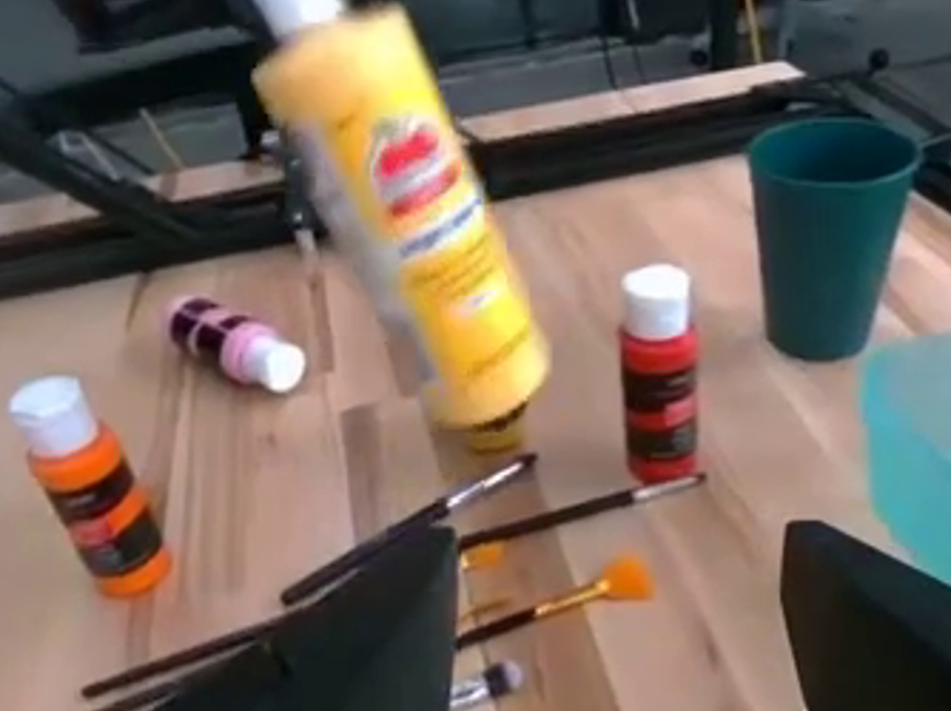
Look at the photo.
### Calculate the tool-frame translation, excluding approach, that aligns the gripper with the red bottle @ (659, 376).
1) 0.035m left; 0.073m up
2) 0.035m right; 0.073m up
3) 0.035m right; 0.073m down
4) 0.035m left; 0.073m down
3)

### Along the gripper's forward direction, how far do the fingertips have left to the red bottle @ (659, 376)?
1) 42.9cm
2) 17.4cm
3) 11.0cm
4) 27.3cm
4)

